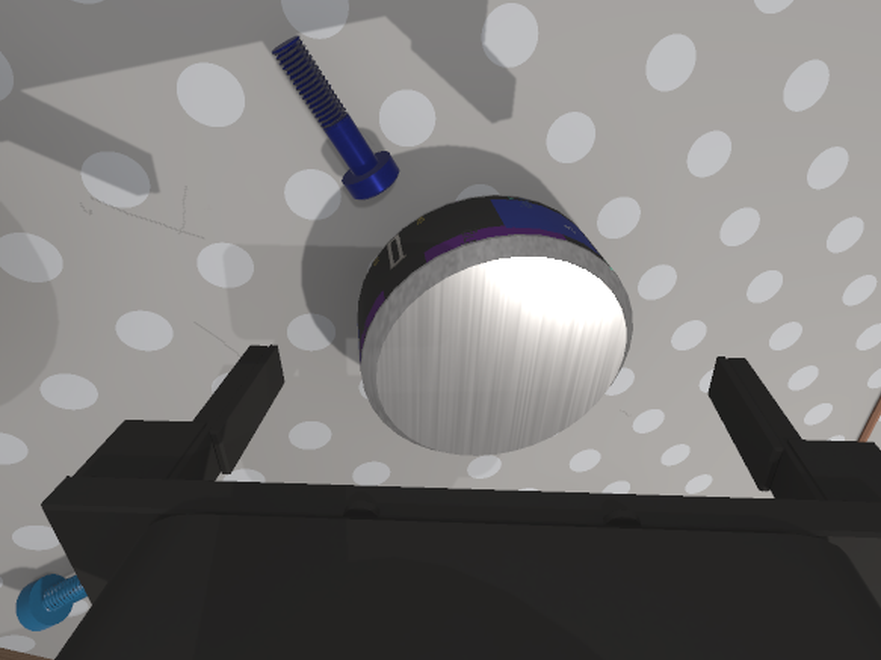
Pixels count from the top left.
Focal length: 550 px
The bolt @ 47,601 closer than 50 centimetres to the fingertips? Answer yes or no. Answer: Yes.
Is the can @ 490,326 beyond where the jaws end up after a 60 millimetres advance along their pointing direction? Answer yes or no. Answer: No.
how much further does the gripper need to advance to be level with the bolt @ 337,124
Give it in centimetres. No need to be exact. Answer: Around 4 centimetres forward.
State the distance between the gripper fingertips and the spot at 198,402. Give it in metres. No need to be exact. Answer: Close to 0.12 metres.
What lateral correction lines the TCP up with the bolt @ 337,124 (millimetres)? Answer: I'd say 40 millimetres to the left.
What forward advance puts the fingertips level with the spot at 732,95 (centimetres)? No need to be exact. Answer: That'd be 8 centimetres.
